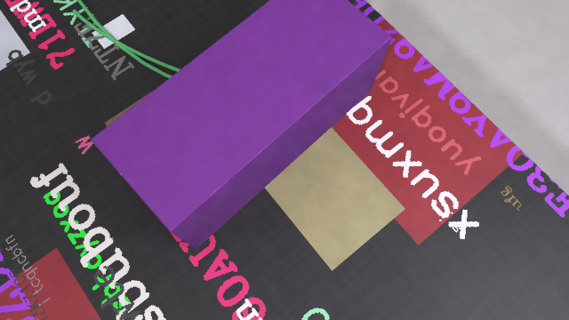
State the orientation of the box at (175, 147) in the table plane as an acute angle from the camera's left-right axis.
around 44°

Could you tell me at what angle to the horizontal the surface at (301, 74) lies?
around 0°

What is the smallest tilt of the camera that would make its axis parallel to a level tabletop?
around 71°

